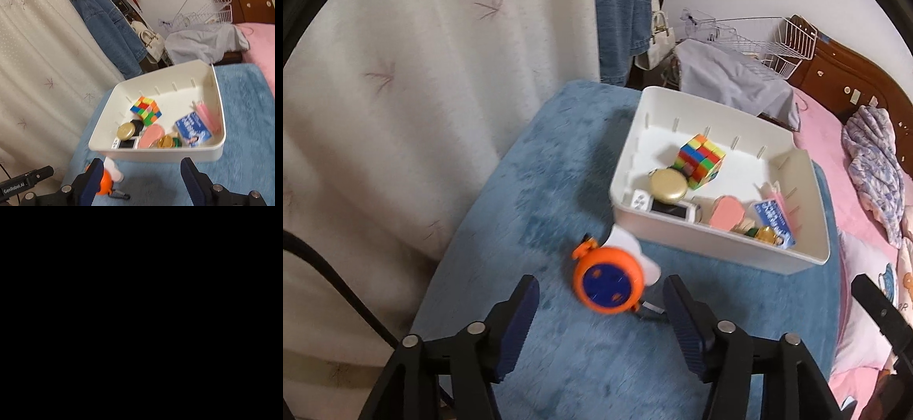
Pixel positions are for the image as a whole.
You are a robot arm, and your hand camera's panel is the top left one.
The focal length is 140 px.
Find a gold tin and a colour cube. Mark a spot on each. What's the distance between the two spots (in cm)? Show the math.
Gold tin: at (126, 131), depth ~ 36.3 cm
Colour cube: at (145, 110), depth ~ 34.9 cm
Offset in the image plane ~ 7.5 cm
Depth offset = 36.3 - 34.9 = 1.4 cm
Total distance = sqrt(offset in the image plane**2 + depth offset**2) = sqrt(7.5**2 + 1.4**2) = 7.6 cm
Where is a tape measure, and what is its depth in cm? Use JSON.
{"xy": [105, 184], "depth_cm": 29.4}
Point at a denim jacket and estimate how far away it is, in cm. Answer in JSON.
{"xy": [109, 32], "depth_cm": 62.5}
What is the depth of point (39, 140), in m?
0.42
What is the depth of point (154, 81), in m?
0.40
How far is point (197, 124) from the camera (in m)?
0.27
